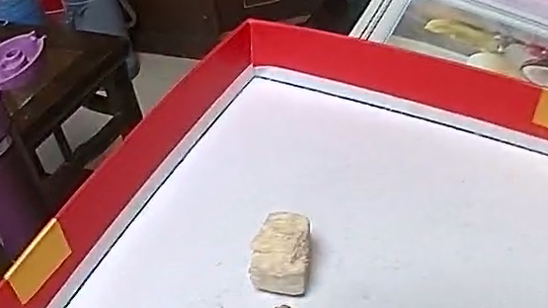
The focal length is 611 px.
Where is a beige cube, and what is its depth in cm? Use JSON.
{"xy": [281, 255], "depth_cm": 17.5}
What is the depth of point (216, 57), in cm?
23.4
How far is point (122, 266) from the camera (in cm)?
19.6
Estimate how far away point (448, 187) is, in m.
0.22
